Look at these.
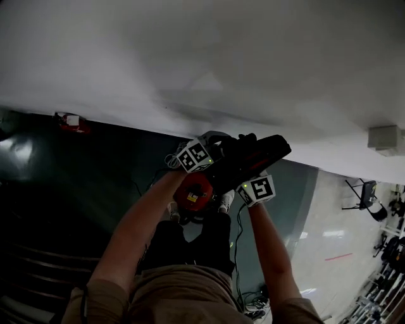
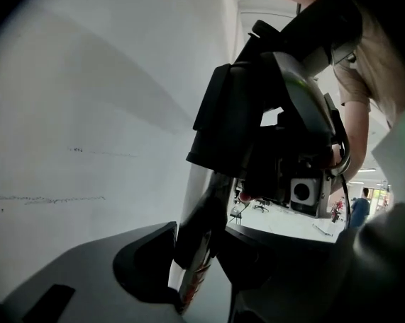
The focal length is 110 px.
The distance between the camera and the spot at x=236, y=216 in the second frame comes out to 90.2 inches.
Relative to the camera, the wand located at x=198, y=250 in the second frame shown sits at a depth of 2.7 inches.
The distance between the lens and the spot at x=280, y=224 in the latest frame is 109.3 inches.
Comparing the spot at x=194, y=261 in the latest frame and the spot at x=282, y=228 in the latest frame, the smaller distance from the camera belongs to the spot at x=194, y=261 in the latest frame.
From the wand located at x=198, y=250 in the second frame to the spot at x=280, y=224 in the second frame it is 166.6 inches.
